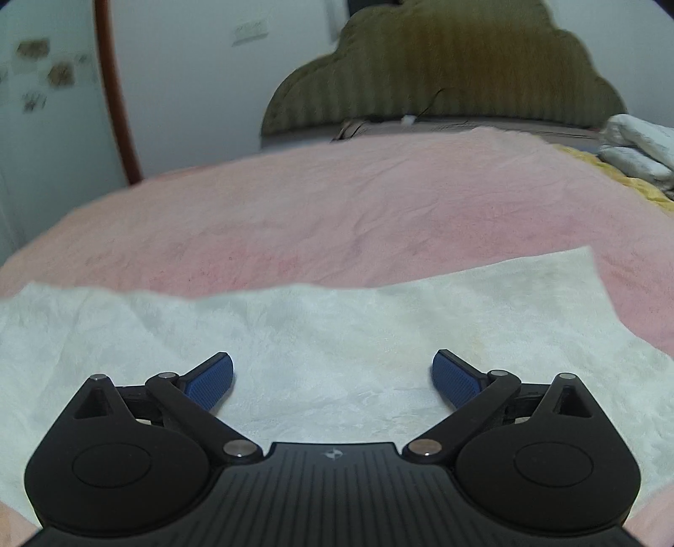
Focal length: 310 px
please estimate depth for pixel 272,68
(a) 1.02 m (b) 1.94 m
(a) 1.02 m
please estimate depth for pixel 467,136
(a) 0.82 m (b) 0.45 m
(b) 0.45 m
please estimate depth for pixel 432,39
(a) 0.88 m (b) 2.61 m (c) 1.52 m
(a) 0.88 m
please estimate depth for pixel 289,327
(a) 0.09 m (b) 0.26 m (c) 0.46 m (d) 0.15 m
(d) 0.15 m
